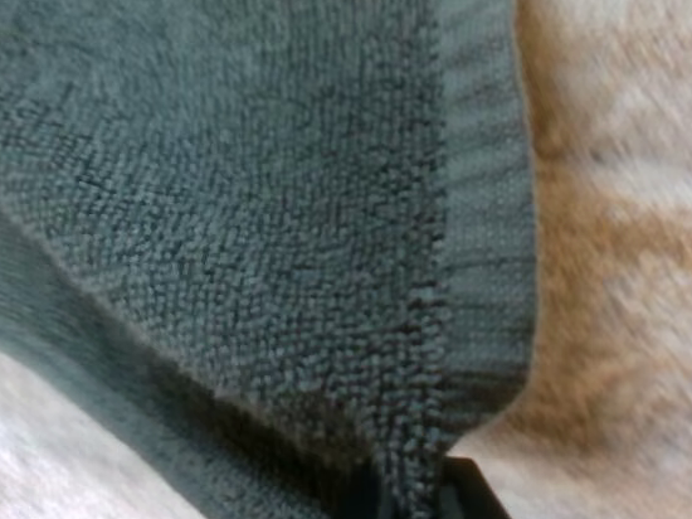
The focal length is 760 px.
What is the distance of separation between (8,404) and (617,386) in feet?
0.511

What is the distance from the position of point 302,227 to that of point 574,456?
89 mm

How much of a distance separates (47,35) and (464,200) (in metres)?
0.097

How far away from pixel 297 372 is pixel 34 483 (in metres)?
0.110

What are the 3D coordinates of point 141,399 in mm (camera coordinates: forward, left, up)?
(163, 43, -30)

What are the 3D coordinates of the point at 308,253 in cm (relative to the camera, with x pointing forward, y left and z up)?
(15.1, 0.7, 0.1)

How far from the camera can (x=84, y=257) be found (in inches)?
6.42

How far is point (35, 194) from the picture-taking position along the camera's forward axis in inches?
6.56

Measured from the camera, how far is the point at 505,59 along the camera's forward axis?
0.498 feet

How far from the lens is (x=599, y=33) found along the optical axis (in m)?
0.173

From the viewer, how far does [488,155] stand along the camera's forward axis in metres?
0.150

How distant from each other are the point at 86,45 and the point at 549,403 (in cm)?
13.3

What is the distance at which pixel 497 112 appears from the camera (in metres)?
0.151

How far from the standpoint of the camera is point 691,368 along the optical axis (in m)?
0.177

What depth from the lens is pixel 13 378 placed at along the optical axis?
0.194 meters

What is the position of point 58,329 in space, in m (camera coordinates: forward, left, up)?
(0.172, 0.063, -0.015)

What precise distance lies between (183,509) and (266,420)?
0.253ft

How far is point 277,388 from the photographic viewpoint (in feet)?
0.456
